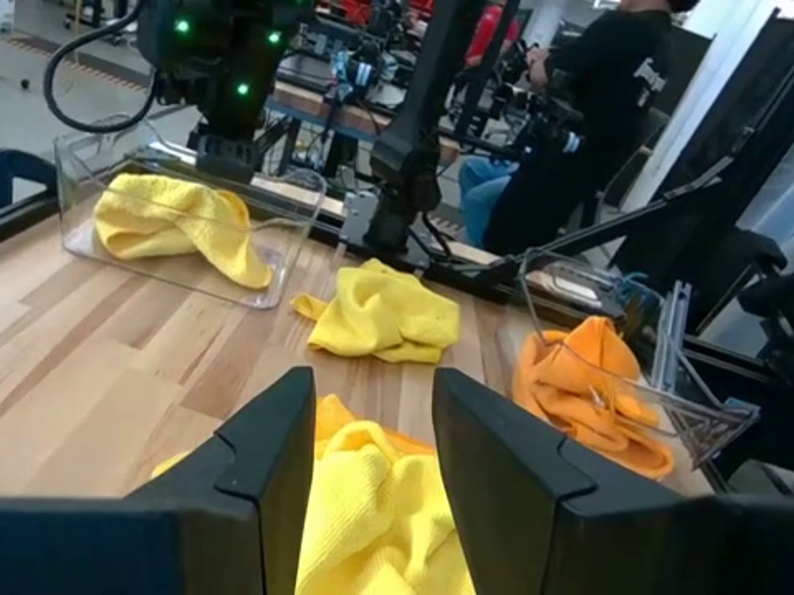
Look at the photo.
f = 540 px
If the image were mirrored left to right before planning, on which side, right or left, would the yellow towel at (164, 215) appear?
right
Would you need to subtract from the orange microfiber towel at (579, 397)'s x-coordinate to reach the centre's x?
yes
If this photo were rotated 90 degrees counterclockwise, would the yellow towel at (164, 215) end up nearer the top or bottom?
bottom
